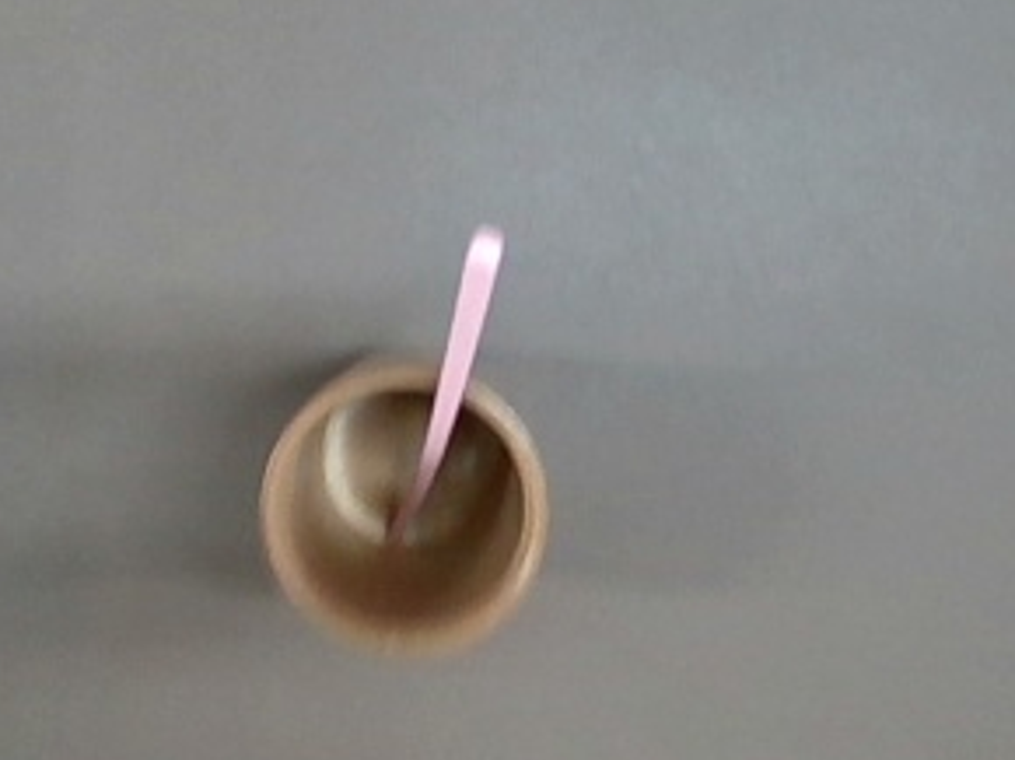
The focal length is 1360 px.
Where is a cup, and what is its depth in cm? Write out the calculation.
Pixel: (428, 590)
Opposite edges: (404, 362), (404, 653)
Apparent size = 653 - 362 = 291 px
Physical size ≈ 8.5 cm
Distance = focal length × physical size / apparent size = 1360 × 8.5 / 291 = 39.7 cm
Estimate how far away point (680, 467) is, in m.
0.51
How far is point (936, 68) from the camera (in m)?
0.50
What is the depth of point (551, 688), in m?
0.52
